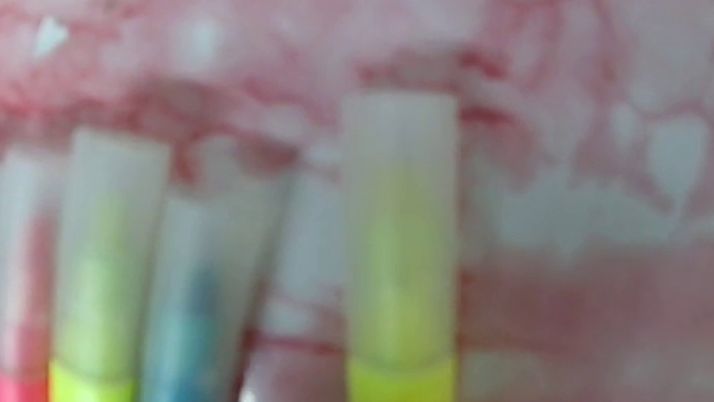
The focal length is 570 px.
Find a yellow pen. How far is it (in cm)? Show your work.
Pixel: (399, 163)
Opposite edges: (348, 385), (455, 385)
Span in the image = 455 − 348 = 107 px
True span ≈ 1.5 cm
Depth = focal length × true span / span in the image = 570 × 1.5 / 107 = 8.0 cm
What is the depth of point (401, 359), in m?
0.075
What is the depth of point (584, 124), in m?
0.079
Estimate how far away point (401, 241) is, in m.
0.075
